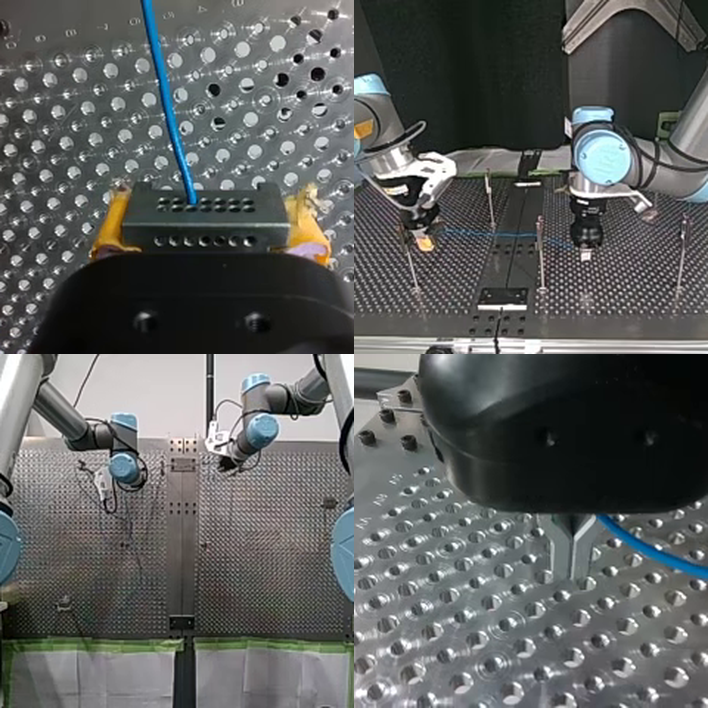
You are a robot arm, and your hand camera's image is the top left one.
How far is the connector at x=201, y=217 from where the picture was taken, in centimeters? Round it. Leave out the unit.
11
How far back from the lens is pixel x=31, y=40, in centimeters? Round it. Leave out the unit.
28
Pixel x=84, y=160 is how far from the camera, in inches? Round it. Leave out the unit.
12
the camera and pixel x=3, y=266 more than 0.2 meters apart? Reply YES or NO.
YES.
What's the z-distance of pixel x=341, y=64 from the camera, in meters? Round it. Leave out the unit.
0.25
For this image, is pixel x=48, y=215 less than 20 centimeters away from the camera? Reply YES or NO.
NO.
